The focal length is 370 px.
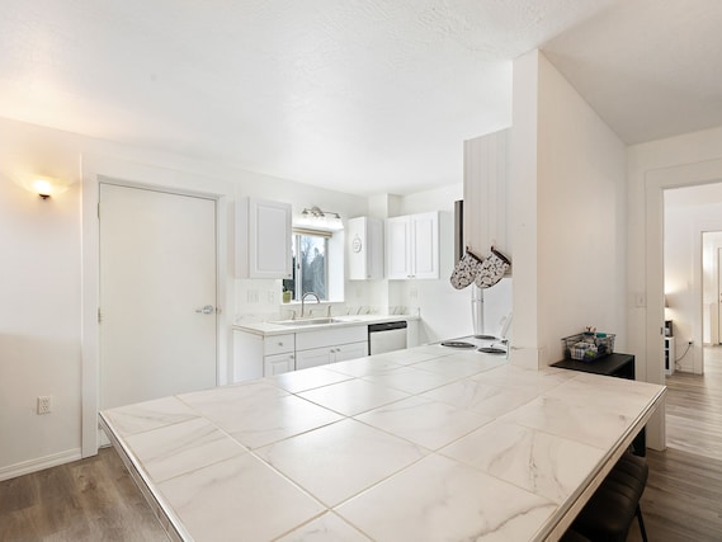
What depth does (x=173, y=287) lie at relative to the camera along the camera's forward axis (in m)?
3.32

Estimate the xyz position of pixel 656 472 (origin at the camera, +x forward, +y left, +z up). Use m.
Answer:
(2.32, -1.90, -1.30)

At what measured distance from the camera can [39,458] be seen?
2.62 metres

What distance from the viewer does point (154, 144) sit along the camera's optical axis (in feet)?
9.77

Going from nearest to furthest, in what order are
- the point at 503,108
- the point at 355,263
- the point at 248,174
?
1. the point at 503,108
2. the point at 248,174
3. the point at 355,263

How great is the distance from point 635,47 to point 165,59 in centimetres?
219

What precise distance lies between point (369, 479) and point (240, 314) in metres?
3.12

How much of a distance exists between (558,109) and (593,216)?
743mm

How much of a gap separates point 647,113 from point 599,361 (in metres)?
1.63

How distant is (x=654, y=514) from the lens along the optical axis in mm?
1908

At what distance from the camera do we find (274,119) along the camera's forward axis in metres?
2.51

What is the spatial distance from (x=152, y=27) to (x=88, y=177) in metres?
1.74

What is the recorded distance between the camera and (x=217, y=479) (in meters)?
0.78

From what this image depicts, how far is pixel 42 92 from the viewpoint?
2.17 m

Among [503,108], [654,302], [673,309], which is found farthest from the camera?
[673,309]

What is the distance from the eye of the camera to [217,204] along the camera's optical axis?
141 inches

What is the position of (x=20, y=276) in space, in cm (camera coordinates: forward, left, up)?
(259, 228, -3)

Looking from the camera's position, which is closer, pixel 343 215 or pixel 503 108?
pixel 503 108

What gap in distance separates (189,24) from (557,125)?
177cm

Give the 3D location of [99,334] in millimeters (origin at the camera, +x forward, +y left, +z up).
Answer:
(2949, 2012, -490)

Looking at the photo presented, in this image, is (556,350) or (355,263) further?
(355,263)

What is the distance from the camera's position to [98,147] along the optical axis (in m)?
2.90

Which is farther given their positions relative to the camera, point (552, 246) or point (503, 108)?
point (503, 108)
